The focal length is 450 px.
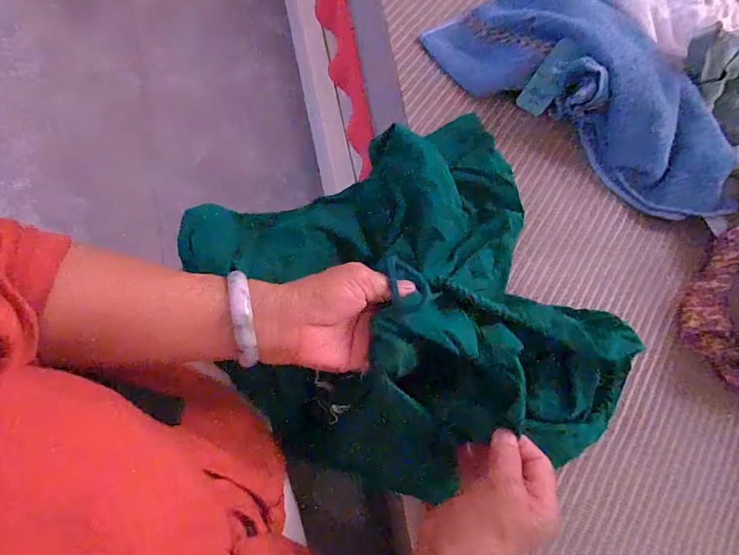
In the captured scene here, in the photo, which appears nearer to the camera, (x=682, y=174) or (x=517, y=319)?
(x=517, y=319)

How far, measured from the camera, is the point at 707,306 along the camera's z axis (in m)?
0.459

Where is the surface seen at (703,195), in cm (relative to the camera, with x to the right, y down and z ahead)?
(35.4, -8.7, 47.4)

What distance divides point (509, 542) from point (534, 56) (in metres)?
0.454

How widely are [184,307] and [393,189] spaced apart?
0.227m

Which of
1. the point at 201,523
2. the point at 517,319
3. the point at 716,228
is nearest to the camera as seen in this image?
the point at 201,523

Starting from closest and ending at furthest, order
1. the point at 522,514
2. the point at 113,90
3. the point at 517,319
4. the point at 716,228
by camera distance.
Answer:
the point at 522,514 < the point at 517,319 < the point at 716,228 < the point at 113,90

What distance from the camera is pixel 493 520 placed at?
28.2 cm

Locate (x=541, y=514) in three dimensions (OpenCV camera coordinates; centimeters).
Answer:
(11.6, 15.9, 30.0)

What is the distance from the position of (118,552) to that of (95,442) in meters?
0.049

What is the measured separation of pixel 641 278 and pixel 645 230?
0.055 meters

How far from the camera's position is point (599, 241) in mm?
487

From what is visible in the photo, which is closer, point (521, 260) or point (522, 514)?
point (522, 514)

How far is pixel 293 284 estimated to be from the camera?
329 millimetres

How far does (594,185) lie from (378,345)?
323mm

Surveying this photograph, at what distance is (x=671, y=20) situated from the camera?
1.536ft

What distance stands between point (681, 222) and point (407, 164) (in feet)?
1.038

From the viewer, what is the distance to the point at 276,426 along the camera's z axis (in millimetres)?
416

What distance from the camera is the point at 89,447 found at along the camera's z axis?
204 millimetres

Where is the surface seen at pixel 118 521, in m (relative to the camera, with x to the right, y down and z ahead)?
(-0.111, 0.108, 0.198)

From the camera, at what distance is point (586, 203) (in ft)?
1.618

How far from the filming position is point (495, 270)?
432mm

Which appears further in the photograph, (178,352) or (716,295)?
(716,295)
